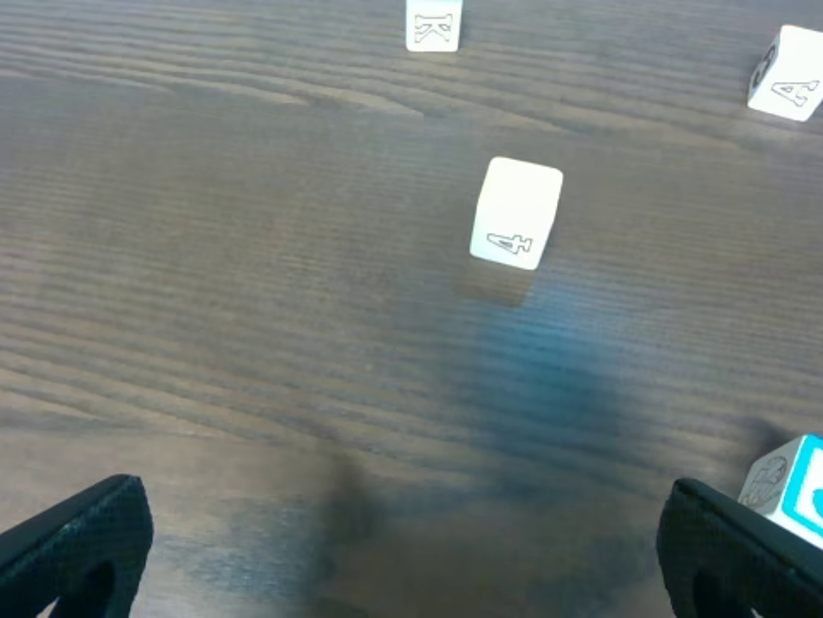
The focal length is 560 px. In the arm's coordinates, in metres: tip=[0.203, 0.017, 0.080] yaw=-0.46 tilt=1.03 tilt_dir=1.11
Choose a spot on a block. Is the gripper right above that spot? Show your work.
Block: at (813, 488)
Where the gripper would land: (393, 580)
Error right in the image ~ 0.119 m
Error up in the image ~ 0.021 m
Image right, in the arm's axes = (cos(yaw), sin(yaw)) = (cos(-0.46), sin(-0.46)) = (0.896, -0.444)
Image up, in the arm's axes = (-sin(yaw), cos(yaw)) = (0.444, 0.896)
Move = error right * image right + error up * image up = 0.119 * (0.896, -0.444) + 0.021 * (0.444, 0.896) = (0.116, -0.034) m
Target = tip + move = (0.203, 0.017) + (0.116, -0.034) = (0.319, -0.017) m
Length of the move = sqrt(0.116**2 + (-0.034)**2) = 0.121 m
Lined up (within 0.02 m)? 0.121 >= 0.02, so no
